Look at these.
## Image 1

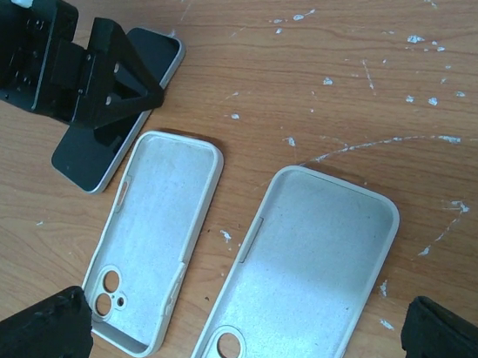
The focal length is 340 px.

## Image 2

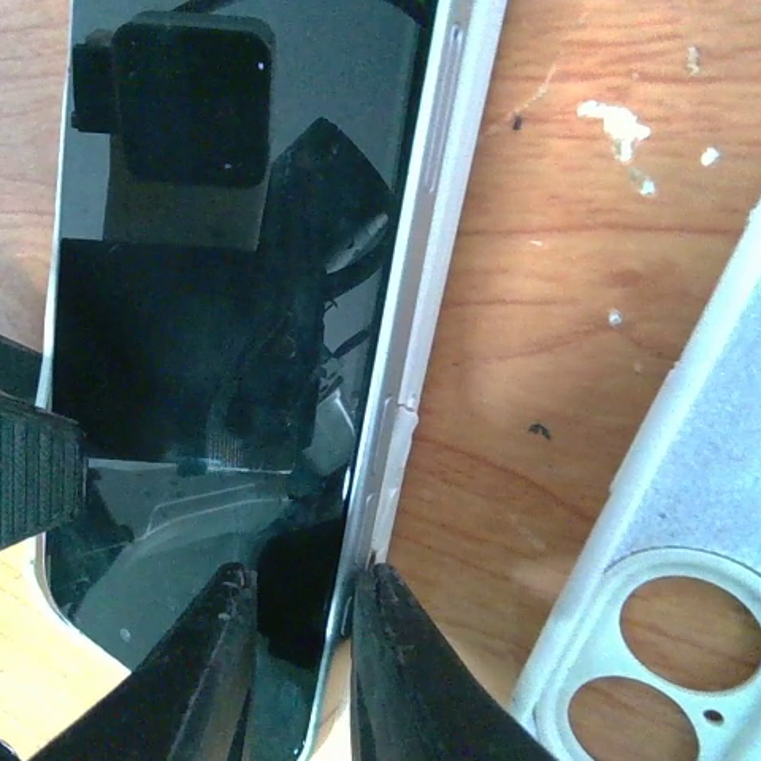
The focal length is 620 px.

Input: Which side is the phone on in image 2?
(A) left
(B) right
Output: A
